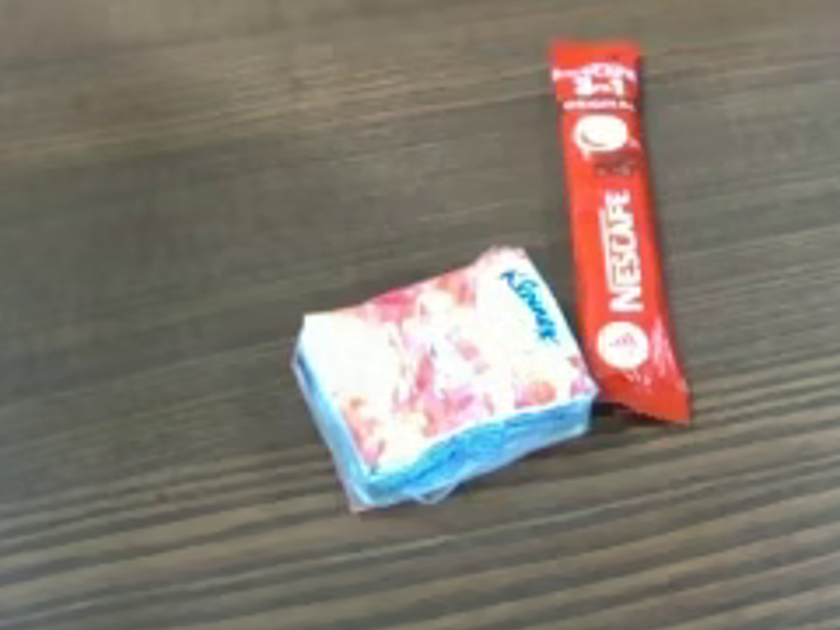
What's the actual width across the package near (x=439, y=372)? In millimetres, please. 71 mm.
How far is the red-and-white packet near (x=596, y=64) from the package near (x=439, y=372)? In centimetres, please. 15.2 cm.
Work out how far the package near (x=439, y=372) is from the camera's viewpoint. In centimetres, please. 30.4 cm.
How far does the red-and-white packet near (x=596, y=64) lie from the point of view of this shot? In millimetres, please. 407 mm.
